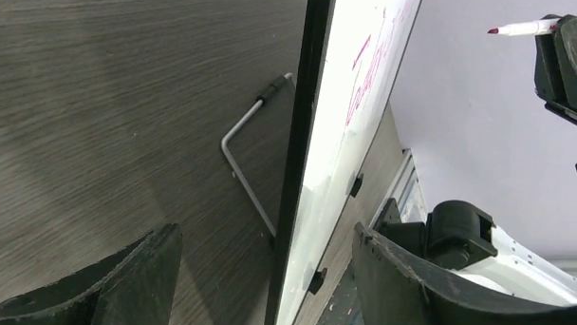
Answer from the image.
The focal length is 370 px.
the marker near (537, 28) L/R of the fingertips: right
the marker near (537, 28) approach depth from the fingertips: 17.7cm
